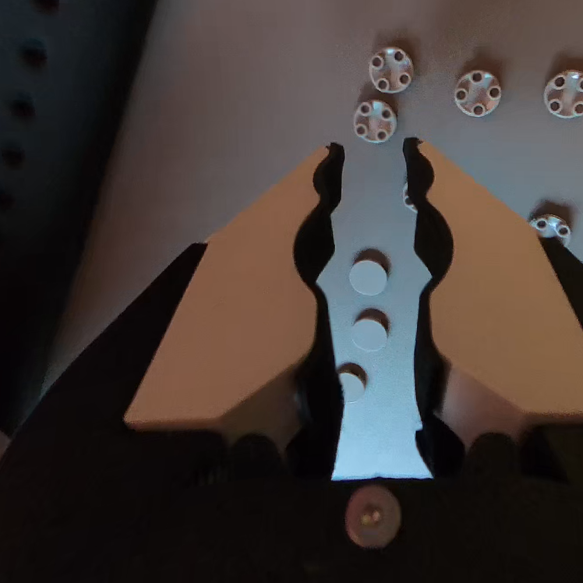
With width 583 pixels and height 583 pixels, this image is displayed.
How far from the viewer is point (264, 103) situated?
6.85 inches

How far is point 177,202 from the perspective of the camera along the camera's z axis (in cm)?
20.9

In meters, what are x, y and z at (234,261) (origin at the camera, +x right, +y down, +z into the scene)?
(-0.010, -0.007, 0.095)

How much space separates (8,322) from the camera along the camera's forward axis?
0.823ft

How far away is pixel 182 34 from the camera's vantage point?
171 mm

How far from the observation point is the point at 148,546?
0.192 ft

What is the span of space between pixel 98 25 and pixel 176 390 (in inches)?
5.82

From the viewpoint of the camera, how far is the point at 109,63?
175 millimetres

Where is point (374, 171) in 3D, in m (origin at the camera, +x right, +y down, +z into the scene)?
(0.032, -0.047, 0.172)

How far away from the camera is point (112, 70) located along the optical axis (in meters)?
0.18

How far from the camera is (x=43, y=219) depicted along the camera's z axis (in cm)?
21.4

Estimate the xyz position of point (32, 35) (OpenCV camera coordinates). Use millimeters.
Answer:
(-91, -93, 171)

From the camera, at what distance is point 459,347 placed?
73mm
